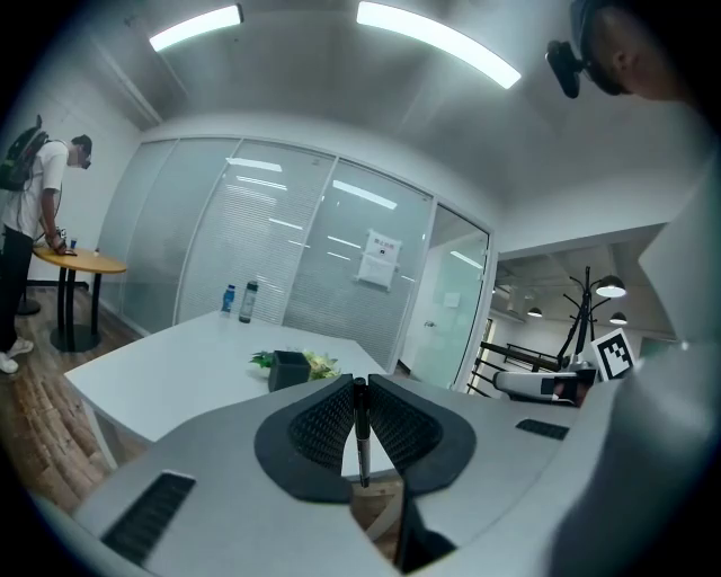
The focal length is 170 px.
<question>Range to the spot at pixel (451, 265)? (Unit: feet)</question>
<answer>7.1 ft.</answer>
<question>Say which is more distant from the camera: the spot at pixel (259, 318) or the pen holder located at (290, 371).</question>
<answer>The spot at pixel (259, 318).</answer>
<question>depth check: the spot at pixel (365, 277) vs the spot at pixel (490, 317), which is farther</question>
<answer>The spot at pixel (490, 317).</answer>
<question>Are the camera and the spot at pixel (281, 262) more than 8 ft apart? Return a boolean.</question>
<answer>False</answer>
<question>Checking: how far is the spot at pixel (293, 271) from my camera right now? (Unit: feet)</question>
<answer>4.6 ft.</answer>
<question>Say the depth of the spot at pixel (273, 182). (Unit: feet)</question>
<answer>4.6 ft.</answer>
